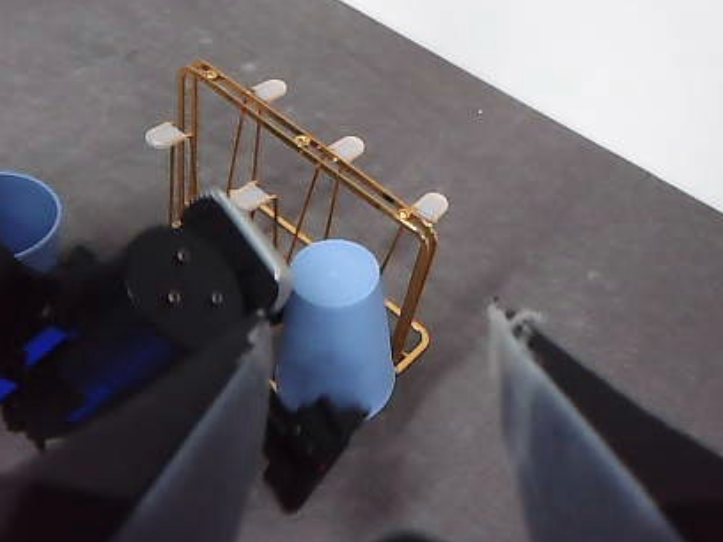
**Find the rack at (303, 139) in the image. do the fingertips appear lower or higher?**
lower

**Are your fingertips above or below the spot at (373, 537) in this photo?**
above

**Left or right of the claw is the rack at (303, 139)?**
left

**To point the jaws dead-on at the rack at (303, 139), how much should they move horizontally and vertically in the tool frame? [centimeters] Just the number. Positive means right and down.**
-6.0, 9.3

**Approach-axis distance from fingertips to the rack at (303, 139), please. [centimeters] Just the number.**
38.1

